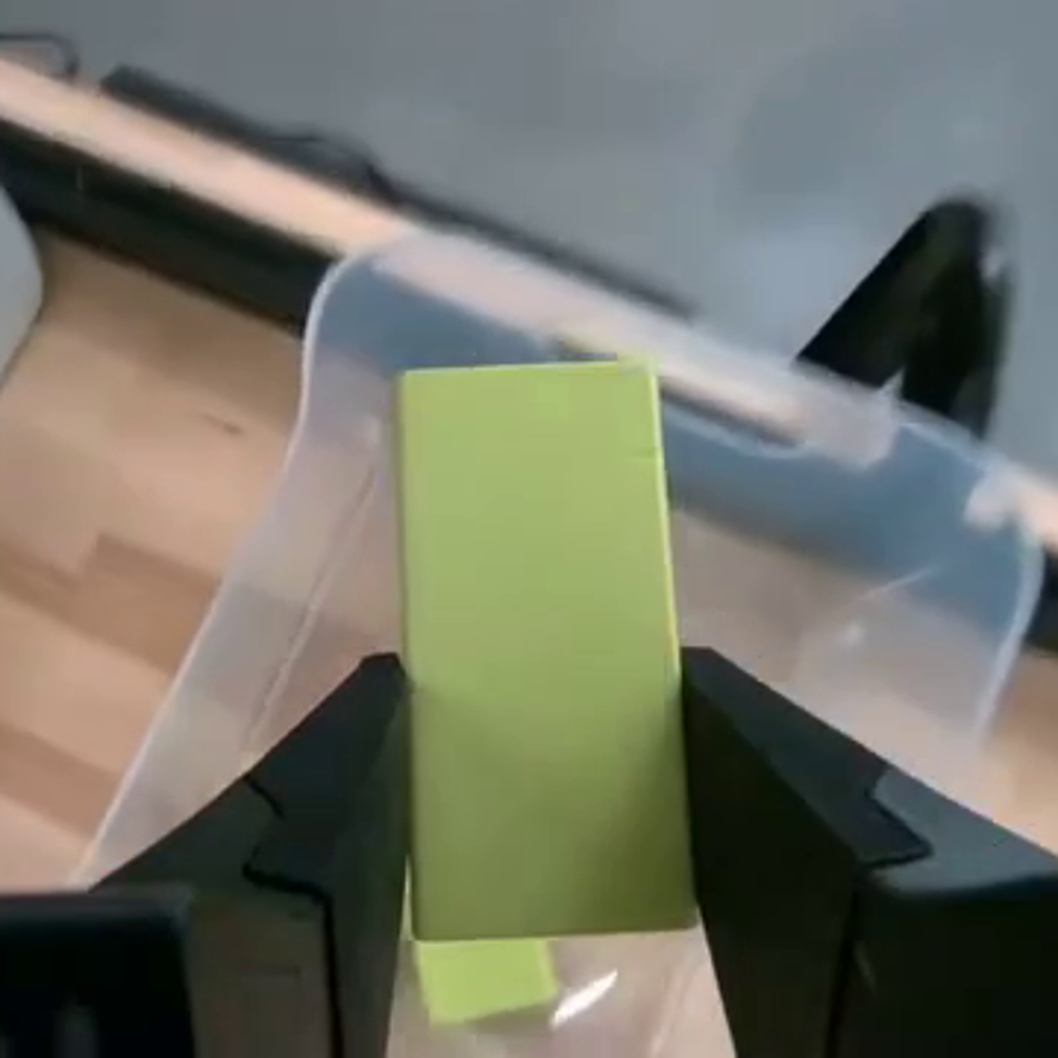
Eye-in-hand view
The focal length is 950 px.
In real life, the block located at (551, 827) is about 62 millimetres long.
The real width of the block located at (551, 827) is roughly 29 millimetres.
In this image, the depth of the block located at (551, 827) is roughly 96 millimetres.
